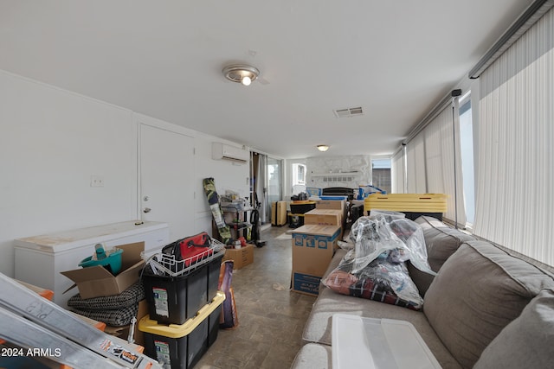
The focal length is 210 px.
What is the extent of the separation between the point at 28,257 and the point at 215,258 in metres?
1.46

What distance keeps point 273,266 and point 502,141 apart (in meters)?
3.00

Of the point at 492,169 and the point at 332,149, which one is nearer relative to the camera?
the point at 492,169

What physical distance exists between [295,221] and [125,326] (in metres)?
4.95

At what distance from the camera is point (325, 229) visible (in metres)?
2.61

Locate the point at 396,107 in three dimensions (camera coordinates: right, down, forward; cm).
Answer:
(148, -95, 262)

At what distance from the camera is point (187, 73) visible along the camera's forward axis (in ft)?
5.77

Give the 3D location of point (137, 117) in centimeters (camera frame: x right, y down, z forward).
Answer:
(-181, -86, 275)

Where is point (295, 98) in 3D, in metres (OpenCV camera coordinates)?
(0.20, -0.93, 2.29)

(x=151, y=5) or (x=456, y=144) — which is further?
(x=456, y=144)

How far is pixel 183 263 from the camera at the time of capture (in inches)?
56.9

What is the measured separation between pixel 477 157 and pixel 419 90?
0.88 m

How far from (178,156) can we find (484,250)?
3.55m

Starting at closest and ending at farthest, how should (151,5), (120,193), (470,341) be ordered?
(470,341) < (151,5) < (120,193)

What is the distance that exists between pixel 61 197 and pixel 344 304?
2668mm

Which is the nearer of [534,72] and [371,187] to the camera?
[534,72]

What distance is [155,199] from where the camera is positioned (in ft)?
9.78

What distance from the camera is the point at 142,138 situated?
9.23 ft

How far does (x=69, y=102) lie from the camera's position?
2.12 metres

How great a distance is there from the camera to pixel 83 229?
7.01 feet

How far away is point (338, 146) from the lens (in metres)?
5.20

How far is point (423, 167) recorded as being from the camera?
3.14 m

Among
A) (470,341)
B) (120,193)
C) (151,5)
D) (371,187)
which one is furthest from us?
(371,187)
